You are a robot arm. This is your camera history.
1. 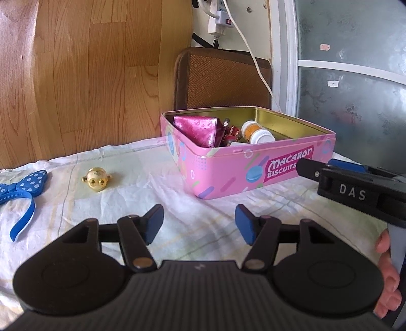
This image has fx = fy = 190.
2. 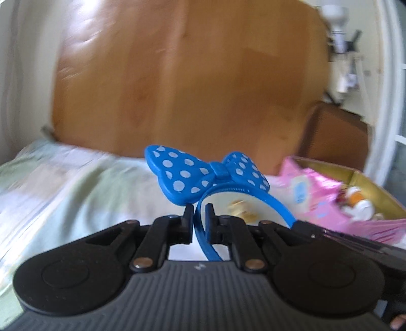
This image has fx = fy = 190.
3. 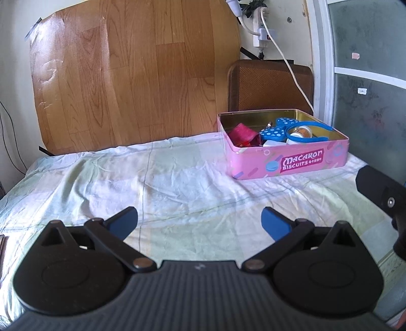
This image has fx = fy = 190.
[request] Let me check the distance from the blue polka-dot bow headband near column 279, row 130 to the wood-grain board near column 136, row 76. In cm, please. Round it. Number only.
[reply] 45
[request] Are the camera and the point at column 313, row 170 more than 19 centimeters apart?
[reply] yes
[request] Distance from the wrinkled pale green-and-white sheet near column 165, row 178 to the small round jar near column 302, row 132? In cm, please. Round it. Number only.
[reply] 37
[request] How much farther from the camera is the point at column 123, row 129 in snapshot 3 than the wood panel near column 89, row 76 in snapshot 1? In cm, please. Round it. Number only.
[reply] 24
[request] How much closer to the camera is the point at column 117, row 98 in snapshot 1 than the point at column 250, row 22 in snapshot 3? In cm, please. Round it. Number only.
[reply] 7
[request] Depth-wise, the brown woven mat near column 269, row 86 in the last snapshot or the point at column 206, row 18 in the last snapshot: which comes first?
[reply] point at column 206, row 18 in the last snapshot
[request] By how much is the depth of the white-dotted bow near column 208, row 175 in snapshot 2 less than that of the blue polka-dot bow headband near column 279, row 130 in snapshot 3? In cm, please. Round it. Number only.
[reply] 29
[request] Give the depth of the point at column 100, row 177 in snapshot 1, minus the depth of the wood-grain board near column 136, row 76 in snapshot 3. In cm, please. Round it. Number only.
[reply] -26
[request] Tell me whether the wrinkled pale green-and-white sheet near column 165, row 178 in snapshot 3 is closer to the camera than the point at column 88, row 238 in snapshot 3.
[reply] no
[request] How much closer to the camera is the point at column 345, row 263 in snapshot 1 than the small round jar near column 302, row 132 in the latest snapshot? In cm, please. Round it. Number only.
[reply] 40
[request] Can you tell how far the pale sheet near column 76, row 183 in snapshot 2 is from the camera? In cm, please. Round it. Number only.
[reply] 29
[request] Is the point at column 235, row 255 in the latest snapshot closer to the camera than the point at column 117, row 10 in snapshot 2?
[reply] yes
